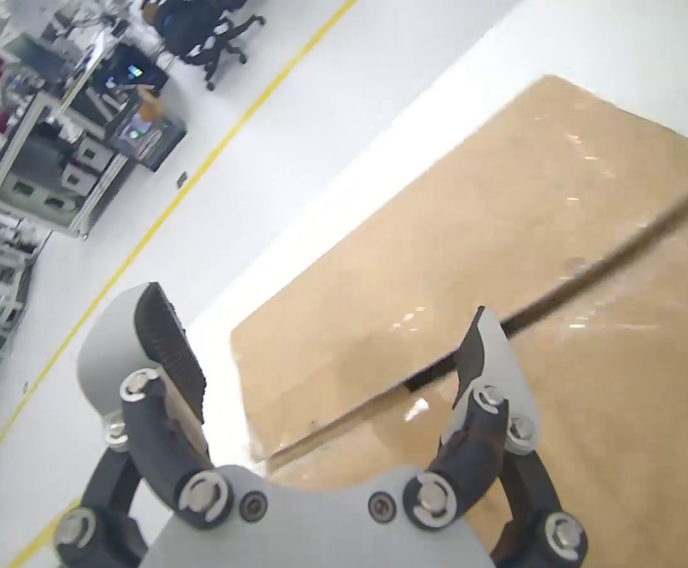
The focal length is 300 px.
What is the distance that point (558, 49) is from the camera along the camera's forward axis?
0.38m

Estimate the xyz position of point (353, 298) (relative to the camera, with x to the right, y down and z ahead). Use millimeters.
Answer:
(7, 10, 217)

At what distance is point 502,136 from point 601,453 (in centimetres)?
18.4

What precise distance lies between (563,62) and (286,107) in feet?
5.78

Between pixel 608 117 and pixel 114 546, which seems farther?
pixel 608 117

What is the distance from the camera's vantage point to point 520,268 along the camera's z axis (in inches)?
6.67

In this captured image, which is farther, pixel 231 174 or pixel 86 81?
pixel 86 81

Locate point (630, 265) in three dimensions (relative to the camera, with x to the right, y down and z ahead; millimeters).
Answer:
(137, -9, 146)

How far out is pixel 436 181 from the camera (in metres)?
0.21

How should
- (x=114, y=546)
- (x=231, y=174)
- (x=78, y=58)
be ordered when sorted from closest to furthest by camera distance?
(x=114, y=546), (x=231, y=174), (x=78, y=58)

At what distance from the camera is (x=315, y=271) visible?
0.791 feet

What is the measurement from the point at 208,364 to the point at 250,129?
73.53 inches

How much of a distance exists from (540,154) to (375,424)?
189 mm

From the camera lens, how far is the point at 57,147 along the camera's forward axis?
262.5 centimetres

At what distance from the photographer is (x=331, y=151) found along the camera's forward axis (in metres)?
1.49

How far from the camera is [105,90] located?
241.2 centimetres

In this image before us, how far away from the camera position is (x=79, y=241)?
9.631ft

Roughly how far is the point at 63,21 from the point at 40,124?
3370mm

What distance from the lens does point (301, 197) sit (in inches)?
58.31

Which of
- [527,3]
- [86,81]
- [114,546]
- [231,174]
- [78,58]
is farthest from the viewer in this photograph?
[78,58]

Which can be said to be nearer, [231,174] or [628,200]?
[628,200]

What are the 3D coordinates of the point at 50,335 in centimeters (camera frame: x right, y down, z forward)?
(-282.0, 49.0, 257.4)

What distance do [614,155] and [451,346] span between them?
134 millimetres
